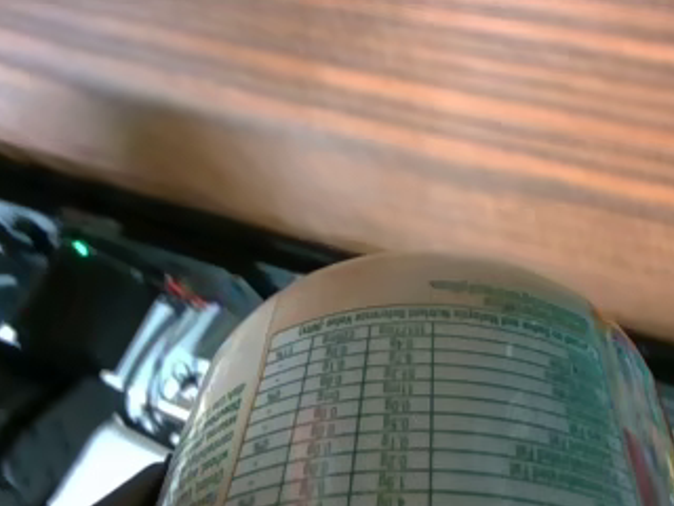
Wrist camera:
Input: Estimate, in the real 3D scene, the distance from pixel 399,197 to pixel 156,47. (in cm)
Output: 9.6 centimeters.
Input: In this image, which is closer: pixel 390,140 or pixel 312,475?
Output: Pixel 312,475.
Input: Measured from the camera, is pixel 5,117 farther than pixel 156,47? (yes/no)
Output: Yes.
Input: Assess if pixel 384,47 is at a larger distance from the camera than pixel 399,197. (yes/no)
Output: No.
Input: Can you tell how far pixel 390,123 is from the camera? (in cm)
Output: 21.1 centimeters.
